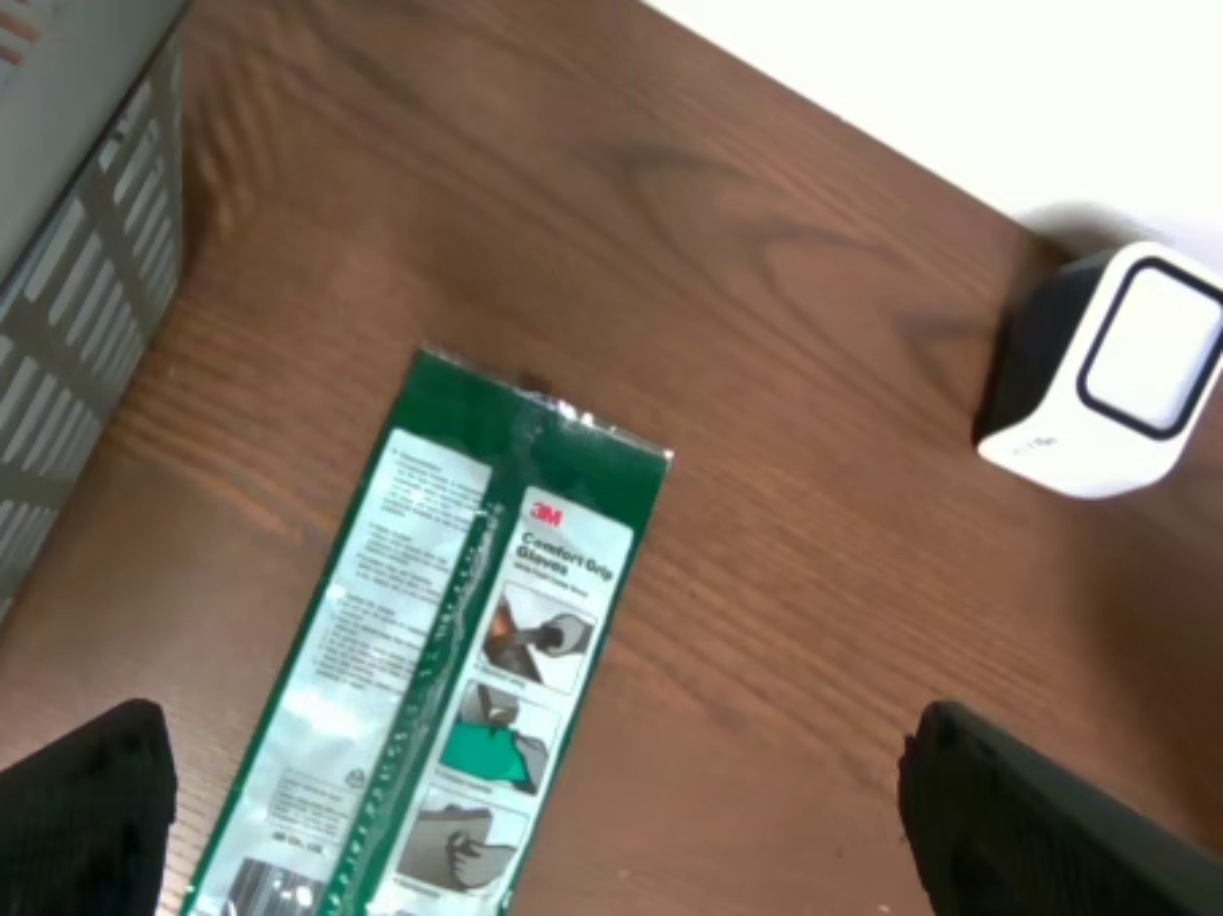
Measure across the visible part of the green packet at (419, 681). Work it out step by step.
Actual size ≈ 13.6 cm
Edges: (299, 632), (568, 743)
Apparent size = sqrt((568 - 299)^2 + (743 - 632)^2) = 291 px
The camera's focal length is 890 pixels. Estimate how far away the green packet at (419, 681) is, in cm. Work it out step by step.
Distance from the camera = focal length * actual size / apparent size = 890 * 13.6 / 291 = 41.6 cm
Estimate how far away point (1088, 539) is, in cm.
52.6
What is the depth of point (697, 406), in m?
0.475
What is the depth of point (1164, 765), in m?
0.513
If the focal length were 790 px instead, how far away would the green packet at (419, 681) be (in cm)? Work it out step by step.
Distance from the camera = focal length * actual size / apparent size = 790 * 13.6 / 291 = 36.9 cm
